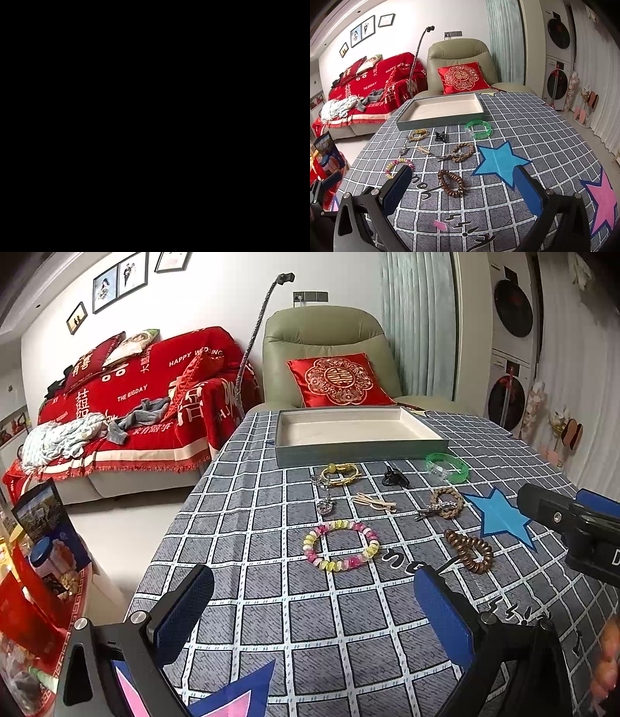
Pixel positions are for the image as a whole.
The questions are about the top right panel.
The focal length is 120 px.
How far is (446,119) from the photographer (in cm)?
35.8

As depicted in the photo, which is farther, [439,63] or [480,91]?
[439,63]

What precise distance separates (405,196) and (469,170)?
14.1 cm

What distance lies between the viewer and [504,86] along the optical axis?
0.950 meters

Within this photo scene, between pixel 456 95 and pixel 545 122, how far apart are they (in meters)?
0.390

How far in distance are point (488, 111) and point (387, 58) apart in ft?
6.606

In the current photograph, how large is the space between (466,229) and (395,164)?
218 millimetres

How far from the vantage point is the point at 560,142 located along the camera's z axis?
25.9 cm

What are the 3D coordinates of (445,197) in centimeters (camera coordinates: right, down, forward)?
(-2.8, 11.4, 18.6)

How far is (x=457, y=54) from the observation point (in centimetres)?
112.8

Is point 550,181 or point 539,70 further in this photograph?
point 539,70

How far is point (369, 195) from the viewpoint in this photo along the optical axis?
5.4 centimetres

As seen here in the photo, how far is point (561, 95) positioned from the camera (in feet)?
4.393

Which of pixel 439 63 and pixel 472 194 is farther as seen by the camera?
pixel 439 63

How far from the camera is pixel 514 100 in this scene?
0.519m

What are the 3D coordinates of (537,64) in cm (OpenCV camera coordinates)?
(79.0, -70.2, 90.6)

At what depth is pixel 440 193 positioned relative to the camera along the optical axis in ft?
0.637
